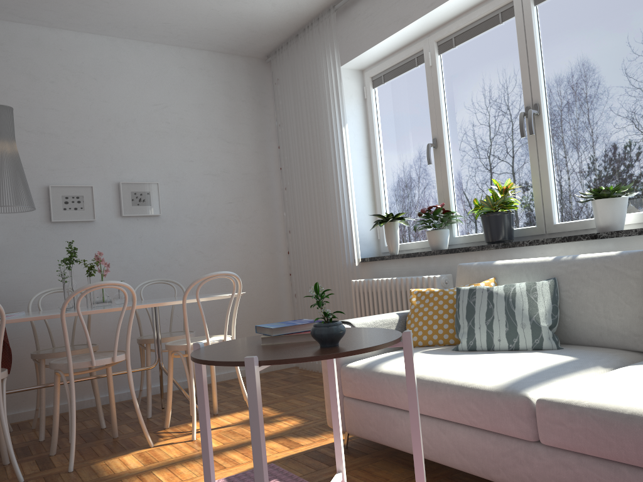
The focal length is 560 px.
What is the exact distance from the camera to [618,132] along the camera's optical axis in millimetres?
2841

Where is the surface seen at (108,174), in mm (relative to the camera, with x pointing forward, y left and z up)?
(4411, 1689, 602)

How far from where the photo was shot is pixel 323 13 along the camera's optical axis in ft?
14.3

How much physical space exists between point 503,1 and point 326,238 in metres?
2.11

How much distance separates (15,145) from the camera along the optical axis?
3157 millimetres

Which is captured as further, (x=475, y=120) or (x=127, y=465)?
(x=475, y=120)

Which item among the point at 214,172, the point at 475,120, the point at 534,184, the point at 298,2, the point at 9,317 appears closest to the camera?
the point at 9,317

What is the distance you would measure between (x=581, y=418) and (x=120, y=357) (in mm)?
2310

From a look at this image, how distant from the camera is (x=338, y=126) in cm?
428

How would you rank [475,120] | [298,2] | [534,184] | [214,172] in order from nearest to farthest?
1. [534,184]
2. [475,120]
3. [298,2]
4. [214,172]

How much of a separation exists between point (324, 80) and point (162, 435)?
2843mm

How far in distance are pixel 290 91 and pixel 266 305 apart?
1921 millimetres

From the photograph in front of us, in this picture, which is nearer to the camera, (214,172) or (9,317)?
(9,317)

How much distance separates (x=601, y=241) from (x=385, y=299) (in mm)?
1442

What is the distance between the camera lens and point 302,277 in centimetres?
487

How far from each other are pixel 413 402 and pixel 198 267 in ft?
11.4

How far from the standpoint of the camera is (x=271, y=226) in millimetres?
5177

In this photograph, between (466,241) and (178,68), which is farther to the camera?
(178,68)

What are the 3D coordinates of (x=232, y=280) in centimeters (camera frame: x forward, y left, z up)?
(328, 52, -17)

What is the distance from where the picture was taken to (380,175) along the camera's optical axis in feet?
14.4

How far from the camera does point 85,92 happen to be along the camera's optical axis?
14.3 feet

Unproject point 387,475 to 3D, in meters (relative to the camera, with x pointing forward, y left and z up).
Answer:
(2.32, -0.28, -0.94)

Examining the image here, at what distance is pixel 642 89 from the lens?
108 inches
